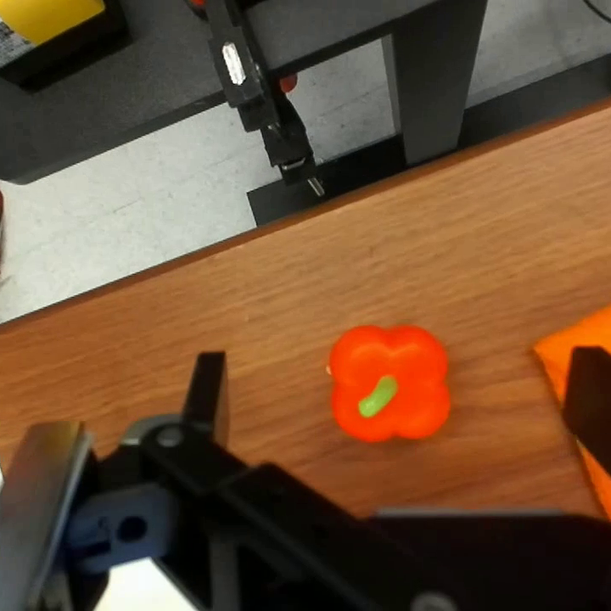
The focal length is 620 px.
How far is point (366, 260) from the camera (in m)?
0.29
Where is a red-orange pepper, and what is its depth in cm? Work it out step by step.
Pixel: (387, 361)
Endpoints: (333, 386), (444, 379)
Apparent size = sqrt((444 - 333)**2 + (386 - 379)**2) = 111 px
Physical size ~ 4.1 cm
Distance = focal length * physical size / apparent size = 620 * 4.1 / 111 = 22.9 cm
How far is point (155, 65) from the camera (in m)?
0.32
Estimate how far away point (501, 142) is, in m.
0.28
